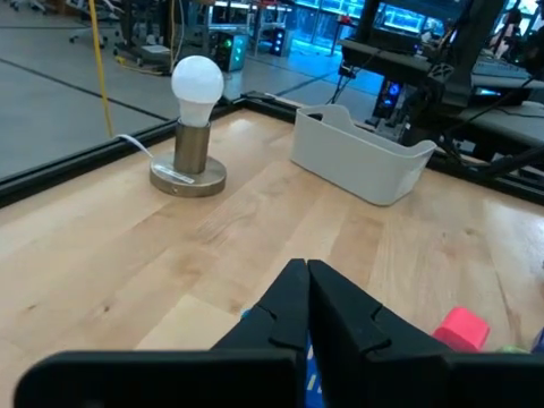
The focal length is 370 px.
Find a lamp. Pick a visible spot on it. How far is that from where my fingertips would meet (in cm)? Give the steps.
Where the fingertips would meet: pixel (304, 271), depth ≈ 11.0 cm
Lamp: pixel (188, 175), depth ≈ 45.6 cm
Ahead = object depth - fingertip depth = 45.6 - 11.0 = 34.6 cm
Right of the fingertips ≈ -11.2 cm
Down from the fingertips ≈ -6.0 cm
Distance = √(ahead² + right² + down²) = √(34.6² + (-11.2)² + (-6.0)²) = 36.9 cm
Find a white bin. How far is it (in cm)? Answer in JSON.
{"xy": [372, 166], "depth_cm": 50.5}
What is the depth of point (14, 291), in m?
0.277
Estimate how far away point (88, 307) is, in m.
0.279
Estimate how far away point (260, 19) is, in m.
4.959
